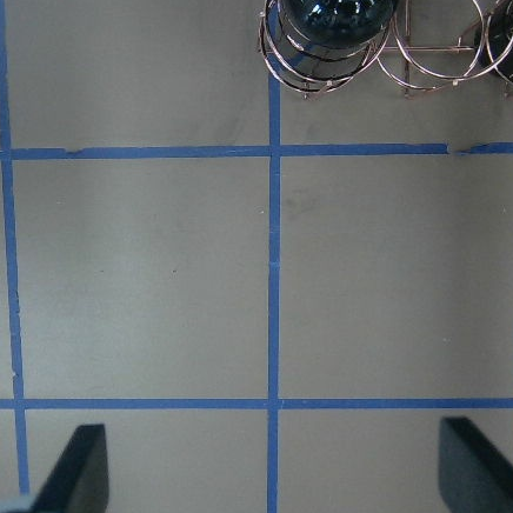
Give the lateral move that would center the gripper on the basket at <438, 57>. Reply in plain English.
It's 17 cm right.
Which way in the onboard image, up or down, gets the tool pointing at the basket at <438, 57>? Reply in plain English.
Camera frame says up.
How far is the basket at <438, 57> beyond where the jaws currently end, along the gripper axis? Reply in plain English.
The basket at <438, 57>: 33 cm.
